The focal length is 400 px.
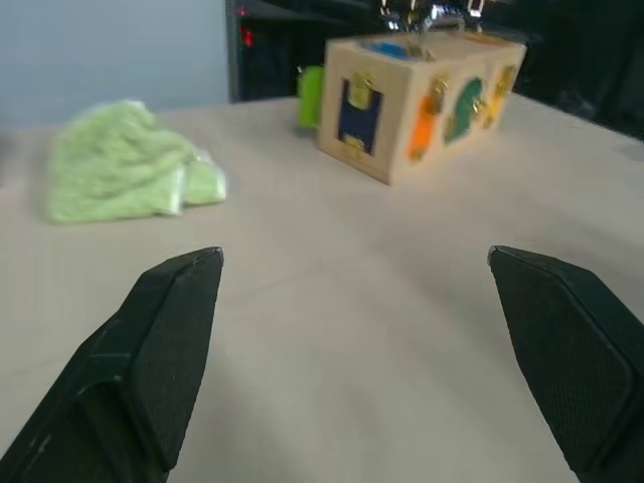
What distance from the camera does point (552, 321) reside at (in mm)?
75

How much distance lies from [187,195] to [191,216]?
2.0cm

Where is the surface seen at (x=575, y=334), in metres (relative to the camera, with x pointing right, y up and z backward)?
(0.044, -0.016, -0.068)

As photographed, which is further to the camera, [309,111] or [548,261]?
[309,111]

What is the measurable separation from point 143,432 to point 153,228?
1.041ft

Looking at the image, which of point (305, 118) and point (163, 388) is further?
point (305, 118)

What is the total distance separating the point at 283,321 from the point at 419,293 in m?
0.106

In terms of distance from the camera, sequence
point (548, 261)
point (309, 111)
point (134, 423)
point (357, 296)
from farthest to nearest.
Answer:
1. point (309, 111)
2. point (357, 296)
3. point (548, 261)
4. point (134, 423)

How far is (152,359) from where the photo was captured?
6.3cm

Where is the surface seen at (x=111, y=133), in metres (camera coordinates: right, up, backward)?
(-0.188, 0.098, -0.350)

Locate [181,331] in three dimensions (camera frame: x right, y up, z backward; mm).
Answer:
(-26, -17, -74)

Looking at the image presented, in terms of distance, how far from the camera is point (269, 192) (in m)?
0.413

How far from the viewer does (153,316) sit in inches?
2.57

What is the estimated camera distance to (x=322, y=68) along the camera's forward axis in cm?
43.4

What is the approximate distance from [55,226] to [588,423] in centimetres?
39.6

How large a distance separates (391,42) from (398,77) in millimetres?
85

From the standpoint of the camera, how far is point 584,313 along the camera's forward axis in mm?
67

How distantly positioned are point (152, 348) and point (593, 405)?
7.3 cm

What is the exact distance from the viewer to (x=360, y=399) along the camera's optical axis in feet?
0.742

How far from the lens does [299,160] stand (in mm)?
477

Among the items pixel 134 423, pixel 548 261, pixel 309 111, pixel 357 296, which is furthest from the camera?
pixel 309 111

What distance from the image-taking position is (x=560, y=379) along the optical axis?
0.072 meters

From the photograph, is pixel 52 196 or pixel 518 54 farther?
pixel 518 54
